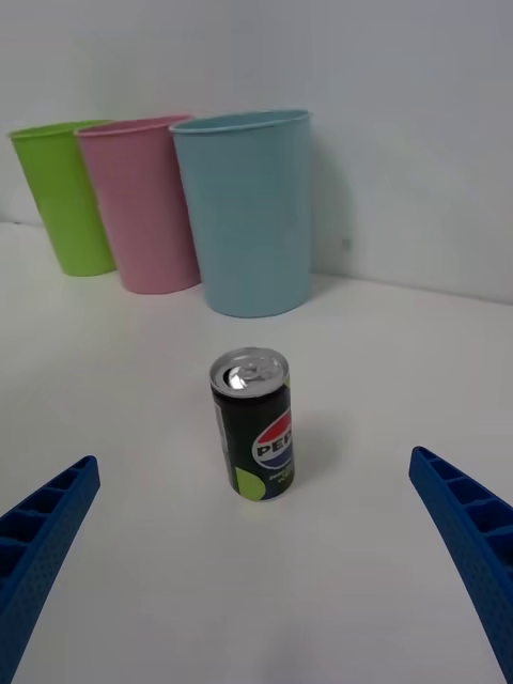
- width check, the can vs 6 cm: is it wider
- No.
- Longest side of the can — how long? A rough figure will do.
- About 11 cm.
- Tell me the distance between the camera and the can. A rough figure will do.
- About 26 cm.
